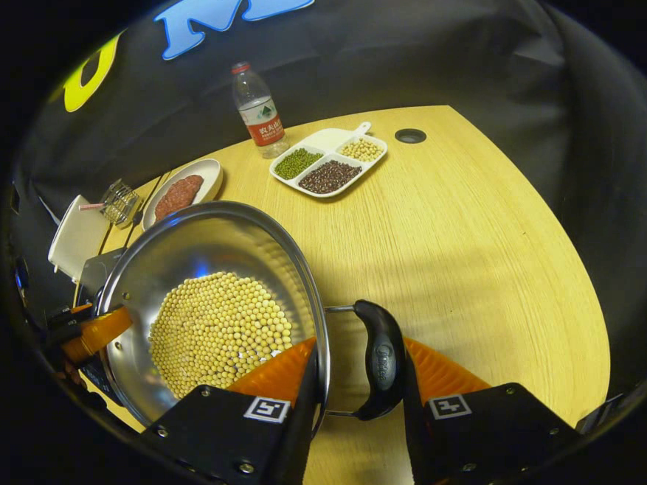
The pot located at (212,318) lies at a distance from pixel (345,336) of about 13.5 cm.
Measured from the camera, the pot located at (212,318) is 21.3 cm away.
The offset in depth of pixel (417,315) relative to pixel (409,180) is -9.7 cm.
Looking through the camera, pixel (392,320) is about 12.2 cm away.
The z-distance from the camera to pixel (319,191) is 29.8 cm.
